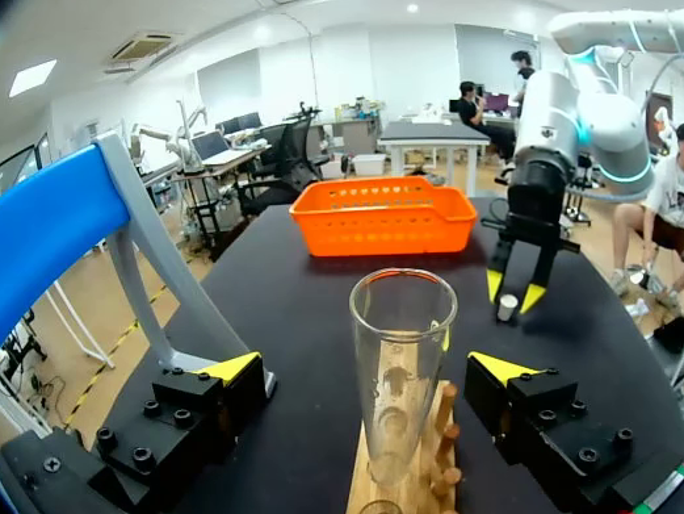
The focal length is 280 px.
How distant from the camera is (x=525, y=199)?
0.26m

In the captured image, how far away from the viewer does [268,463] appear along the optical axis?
0.19 m

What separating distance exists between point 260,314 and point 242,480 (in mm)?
224

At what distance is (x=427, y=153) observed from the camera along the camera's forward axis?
3.94m

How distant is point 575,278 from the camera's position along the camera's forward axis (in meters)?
0.32

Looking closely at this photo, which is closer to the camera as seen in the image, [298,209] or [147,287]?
[298,209]

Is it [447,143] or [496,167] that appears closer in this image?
[447,143]

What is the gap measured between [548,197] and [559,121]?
5.47 inches

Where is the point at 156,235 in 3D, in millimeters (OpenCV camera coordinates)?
(-138, -15, 174)

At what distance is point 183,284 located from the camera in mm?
191

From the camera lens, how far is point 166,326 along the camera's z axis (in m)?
0.36

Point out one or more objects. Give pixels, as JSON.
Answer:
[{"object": "clear test tube", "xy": [399, 372]}]

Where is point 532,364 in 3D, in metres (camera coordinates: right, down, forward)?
(0.199, 0.116, 0.229)

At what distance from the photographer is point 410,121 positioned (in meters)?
2.50

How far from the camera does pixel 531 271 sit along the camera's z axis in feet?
1.17

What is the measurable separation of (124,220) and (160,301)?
2.03 meters

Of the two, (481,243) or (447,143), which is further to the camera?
(447,143)

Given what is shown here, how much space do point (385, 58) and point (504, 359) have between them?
5254mm
